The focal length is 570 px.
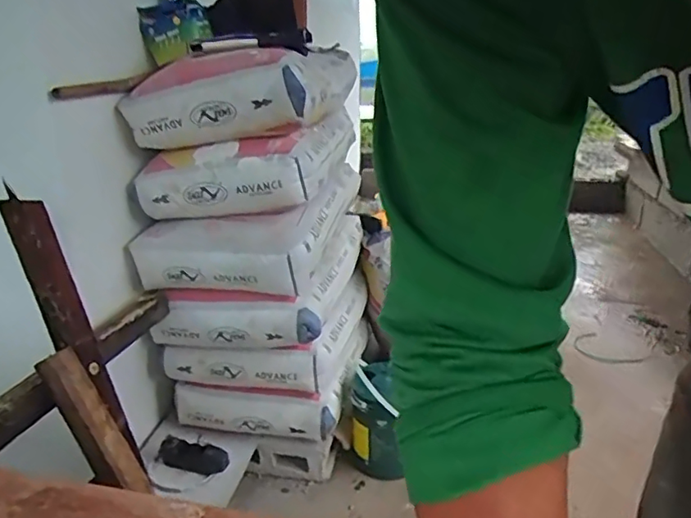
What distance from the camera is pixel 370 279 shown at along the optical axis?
154.9 centimetres

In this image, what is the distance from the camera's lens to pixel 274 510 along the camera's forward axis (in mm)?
1273

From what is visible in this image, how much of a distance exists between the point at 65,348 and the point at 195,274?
0.31m

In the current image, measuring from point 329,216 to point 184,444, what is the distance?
0.58m

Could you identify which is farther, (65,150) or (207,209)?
(207,209)

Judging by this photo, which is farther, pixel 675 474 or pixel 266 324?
pixel 266 324

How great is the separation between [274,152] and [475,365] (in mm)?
846

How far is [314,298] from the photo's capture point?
46.43 inches

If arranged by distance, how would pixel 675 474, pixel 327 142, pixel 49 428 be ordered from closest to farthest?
pixel 675 474, pixel 49 428, pixel 327 142

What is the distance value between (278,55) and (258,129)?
0.462 feet

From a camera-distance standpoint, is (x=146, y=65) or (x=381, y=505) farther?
(x=381, y=505)

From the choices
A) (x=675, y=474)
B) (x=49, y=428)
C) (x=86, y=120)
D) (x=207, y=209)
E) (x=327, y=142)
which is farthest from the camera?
(x=327, y=142)

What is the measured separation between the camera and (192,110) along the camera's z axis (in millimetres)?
1015

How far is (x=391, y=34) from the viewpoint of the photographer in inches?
10.23

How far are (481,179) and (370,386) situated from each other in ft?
3.66

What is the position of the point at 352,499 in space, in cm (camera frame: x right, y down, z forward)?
(1.5, 54.8, 130.1)

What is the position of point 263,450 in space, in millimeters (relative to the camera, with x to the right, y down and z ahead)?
(-187, 436, 1299)

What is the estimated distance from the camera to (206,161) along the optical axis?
1069 millimetres

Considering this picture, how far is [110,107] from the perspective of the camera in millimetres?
1009

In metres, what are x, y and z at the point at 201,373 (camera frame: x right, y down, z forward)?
(-0.321, 0.255, 1.270)

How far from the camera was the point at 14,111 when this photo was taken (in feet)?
2.37

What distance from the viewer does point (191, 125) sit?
1044 mm

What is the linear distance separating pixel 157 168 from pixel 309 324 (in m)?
0.42
